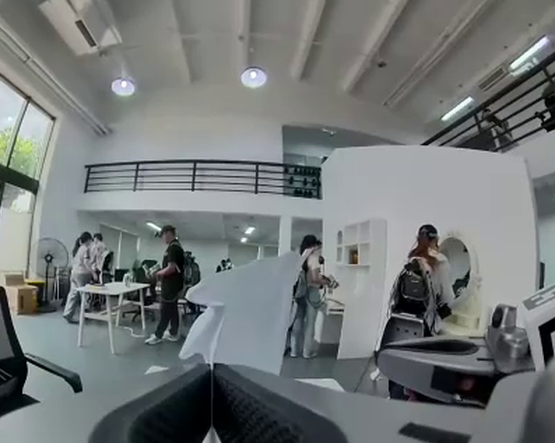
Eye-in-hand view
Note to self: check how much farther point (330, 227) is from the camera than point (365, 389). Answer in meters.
3.13m

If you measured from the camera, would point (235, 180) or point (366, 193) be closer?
point (366, 193)

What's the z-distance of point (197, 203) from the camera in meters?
5.10m

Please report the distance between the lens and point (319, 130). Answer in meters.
6.65m

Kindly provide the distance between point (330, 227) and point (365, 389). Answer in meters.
3.57m

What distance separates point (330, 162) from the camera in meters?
5.67m

